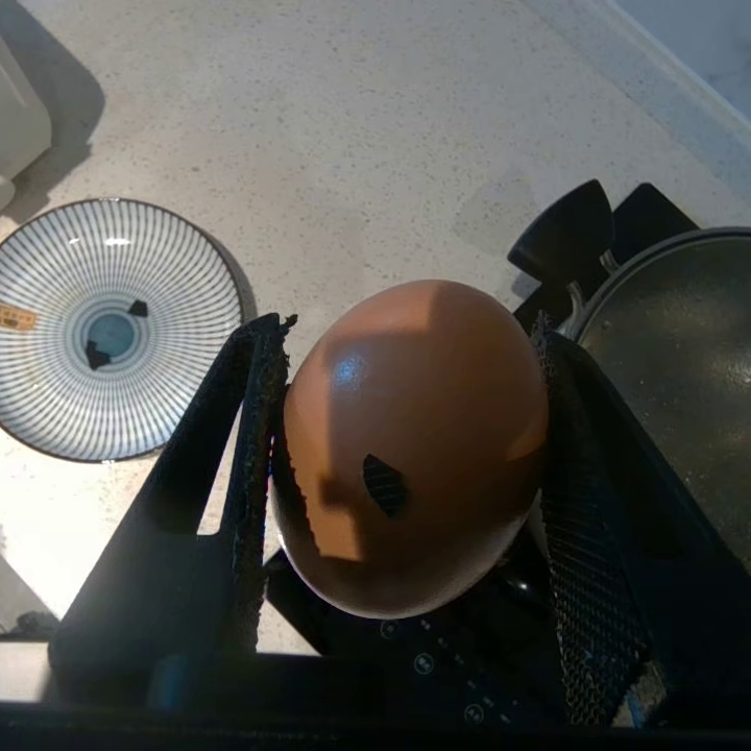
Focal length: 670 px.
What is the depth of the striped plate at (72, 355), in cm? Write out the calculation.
True size ≈ 17.9 cm
Edge pixels: (20, 440), (165, 210)
Size in the image = √((165 − 20)² + (440 − 210)²) = 272 px
Distance = focal length × true size ÷ size in the image = 670 × 17.9 ÷ 272 = 44.1 cm
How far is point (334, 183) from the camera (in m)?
0.499
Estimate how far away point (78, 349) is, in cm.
45.5
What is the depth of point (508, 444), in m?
0.096
